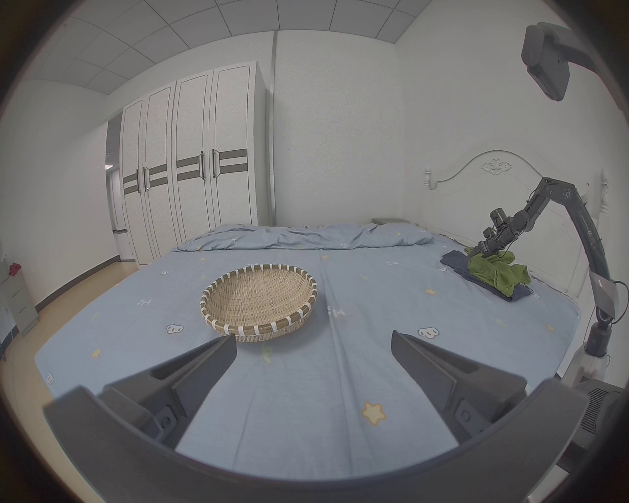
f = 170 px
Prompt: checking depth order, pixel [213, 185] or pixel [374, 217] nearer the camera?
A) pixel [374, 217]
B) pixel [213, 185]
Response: B)

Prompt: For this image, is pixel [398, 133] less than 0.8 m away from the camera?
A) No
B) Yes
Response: A)

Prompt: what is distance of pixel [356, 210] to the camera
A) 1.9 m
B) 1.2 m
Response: A)

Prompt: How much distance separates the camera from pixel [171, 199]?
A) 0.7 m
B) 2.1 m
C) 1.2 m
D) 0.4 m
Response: C)

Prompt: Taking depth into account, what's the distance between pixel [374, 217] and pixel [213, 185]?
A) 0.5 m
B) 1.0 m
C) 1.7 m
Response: C)

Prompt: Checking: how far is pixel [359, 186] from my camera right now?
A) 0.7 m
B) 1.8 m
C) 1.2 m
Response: B)

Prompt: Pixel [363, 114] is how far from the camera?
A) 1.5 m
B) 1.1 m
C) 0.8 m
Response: A)

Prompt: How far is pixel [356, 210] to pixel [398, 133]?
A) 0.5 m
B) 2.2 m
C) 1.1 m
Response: C)

